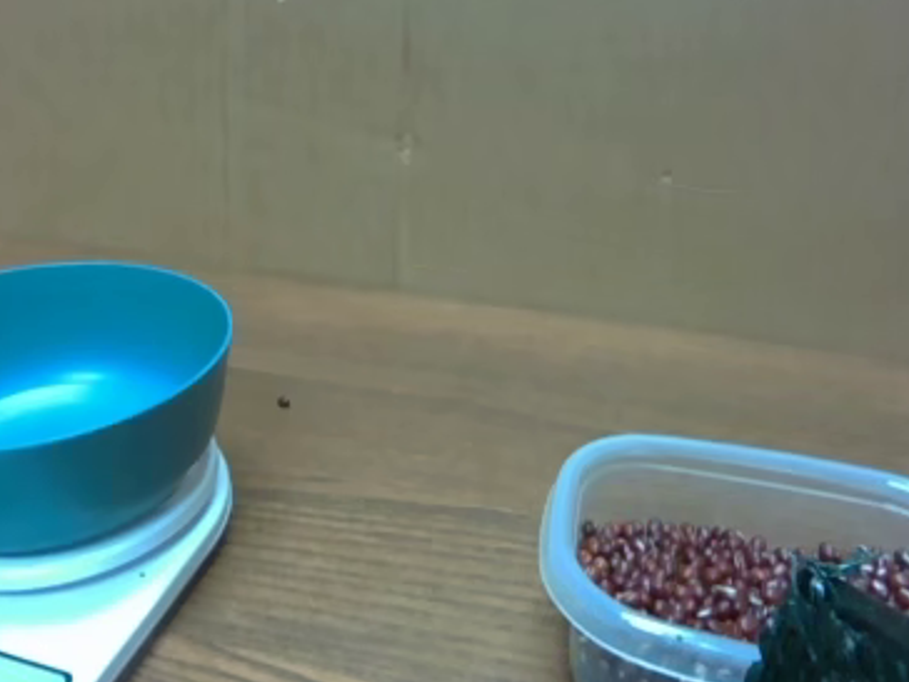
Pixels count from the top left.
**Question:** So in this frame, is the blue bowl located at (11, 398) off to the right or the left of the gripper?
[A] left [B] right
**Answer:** A

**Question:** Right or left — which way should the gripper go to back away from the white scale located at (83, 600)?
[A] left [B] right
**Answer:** B

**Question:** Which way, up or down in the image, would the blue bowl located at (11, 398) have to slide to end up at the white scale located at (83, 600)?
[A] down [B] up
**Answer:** A

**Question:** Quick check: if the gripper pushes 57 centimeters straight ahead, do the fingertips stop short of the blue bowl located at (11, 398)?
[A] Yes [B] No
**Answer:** B

